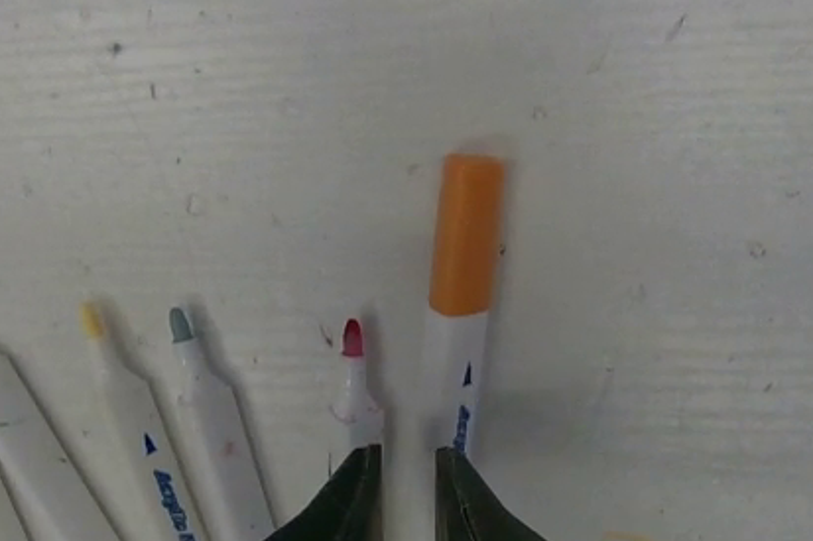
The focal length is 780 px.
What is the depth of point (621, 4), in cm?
14.1
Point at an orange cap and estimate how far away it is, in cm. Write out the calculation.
Pixel: (469, 213)
Endpoints: (459, 315), (476, 156)
Span in the image = √((476 − 459)² + (315 − 156)²) = 160 px
Real span ≈ 3.1 cm
Depth = focal length × real span ÷ span in the image = 780 × 3.1 ÷ 160 = 15.1 cm
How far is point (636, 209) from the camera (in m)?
0.152
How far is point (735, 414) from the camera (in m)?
0.161
